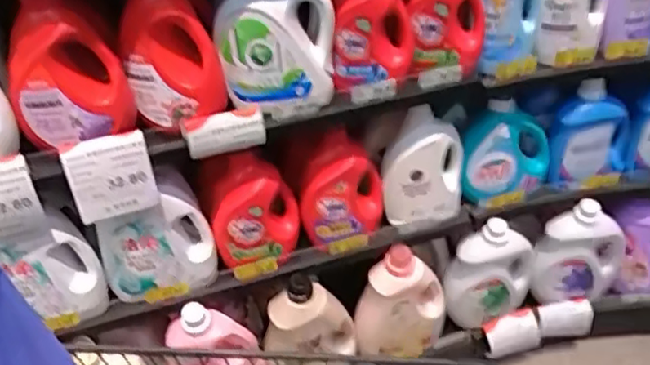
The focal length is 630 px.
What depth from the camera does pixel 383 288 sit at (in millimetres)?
1526

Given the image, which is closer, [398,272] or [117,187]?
[117,187]

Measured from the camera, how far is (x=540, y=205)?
1.584m

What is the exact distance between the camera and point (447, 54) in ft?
4.101

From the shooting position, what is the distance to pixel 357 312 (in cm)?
160.4

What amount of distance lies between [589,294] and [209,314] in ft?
3.396

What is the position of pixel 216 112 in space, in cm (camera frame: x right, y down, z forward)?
(-20.6, -13.4, 120.6)

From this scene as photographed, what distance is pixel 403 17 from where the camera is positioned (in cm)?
124.8

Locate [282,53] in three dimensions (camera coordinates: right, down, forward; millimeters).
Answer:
(-77, -235, 1155)

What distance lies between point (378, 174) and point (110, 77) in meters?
0.624

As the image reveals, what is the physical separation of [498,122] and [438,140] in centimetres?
19.8

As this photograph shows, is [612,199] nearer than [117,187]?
No

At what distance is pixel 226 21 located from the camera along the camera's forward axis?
1144 mm

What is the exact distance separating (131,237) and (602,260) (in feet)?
3.891

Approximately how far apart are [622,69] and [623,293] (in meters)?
0.697

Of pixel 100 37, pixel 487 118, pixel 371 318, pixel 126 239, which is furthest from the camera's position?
pixel 371 318

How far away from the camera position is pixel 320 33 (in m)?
1.216

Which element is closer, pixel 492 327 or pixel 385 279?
pixel 385 279

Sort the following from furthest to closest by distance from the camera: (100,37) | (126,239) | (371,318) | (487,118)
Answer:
(371,318) > (487,118) > (126,239) > (100,37)

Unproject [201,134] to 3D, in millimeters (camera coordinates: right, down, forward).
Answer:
(-232, -90, 1192)

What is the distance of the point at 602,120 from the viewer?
150.3 centimetres

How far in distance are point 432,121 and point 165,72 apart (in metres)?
0.540

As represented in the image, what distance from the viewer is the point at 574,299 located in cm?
171.9
